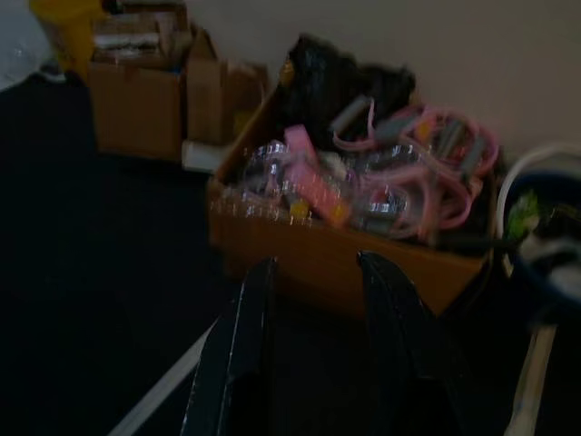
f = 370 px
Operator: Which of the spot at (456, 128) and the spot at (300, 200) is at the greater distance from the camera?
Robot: spot at (456, 128)
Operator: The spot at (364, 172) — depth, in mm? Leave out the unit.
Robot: 716
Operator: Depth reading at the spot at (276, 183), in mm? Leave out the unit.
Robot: 644
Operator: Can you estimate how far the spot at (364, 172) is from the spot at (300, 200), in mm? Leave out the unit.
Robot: 167
